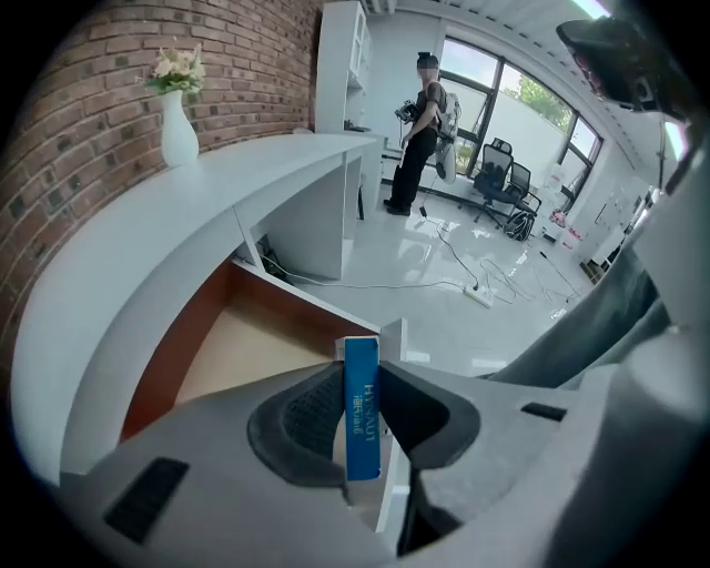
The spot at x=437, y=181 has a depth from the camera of 217 centimetres.
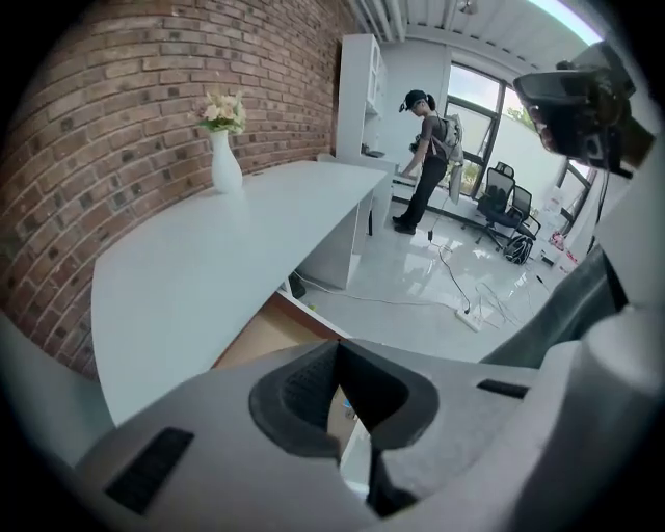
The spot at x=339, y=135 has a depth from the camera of 117 centimetres.
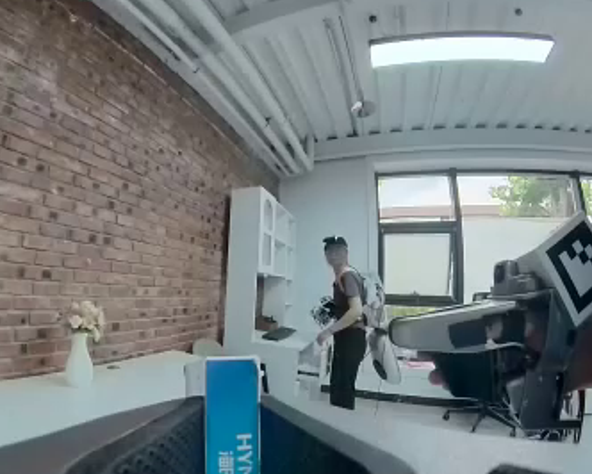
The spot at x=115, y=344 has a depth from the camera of 100 centimetres.
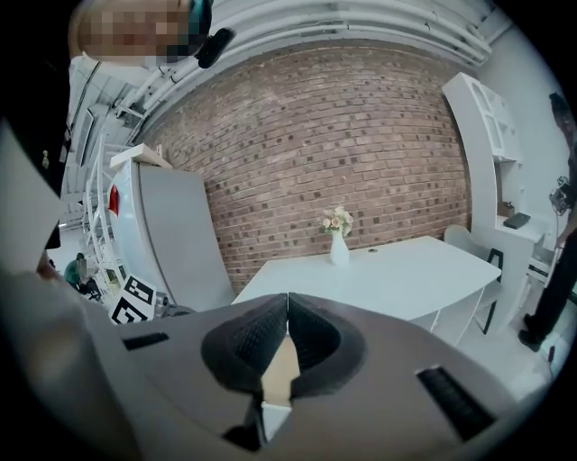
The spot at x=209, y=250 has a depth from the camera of 88 centimetres.
